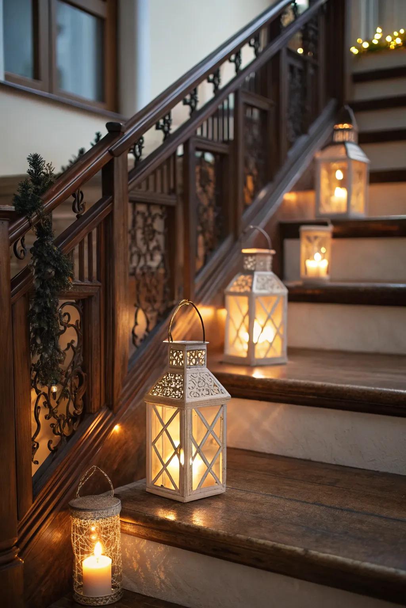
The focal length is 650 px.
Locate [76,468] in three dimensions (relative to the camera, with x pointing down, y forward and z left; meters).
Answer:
(0.41, 1.61, 0.31)

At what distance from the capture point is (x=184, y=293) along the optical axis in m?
2.14

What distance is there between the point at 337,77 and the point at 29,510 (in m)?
2.92

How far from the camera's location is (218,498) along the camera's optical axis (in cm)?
160

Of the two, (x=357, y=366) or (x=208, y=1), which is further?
(x=208, y=1)

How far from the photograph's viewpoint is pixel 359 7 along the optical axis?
14.6ft

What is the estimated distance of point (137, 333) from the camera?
277 centimetres

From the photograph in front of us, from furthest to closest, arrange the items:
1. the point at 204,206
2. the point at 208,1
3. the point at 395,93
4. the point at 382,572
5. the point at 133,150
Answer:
1. the point at 208,1
2. the point at 395,93
3. the point at 204,206
4. the point at 133,150
5. the point at 382,572

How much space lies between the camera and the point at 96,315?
5.54 ft

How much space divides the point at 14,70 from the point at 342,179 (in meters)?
1.75

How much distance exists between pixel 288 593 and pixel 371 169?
2.26m

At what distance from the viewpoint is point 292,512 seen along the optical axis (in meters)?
1.49

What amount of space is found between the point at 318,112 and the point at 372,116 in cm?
37

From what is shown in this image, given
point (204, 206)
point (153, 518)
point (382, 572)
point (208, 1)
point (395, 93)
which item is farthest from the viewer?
point (208, 1)

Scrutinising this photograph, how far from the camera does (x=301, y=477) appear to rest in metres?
1.72

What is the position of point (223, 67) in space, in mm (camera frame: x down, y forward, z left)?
(-1803, 4961, -153)

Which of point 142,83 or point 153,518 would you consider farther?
point 142,83

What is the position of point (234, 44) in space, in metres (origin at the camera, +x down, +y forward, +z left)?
(-0.91, 2.27, -0.11)

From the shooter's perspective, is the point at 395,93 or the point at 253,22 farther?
the point at 395,93

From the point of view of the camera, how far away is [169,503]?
1.59m

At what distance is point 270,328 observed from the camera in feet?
7.13

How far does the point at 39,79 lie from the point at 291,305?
1872 millimetres

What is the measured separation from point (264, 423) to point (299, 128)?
170cm
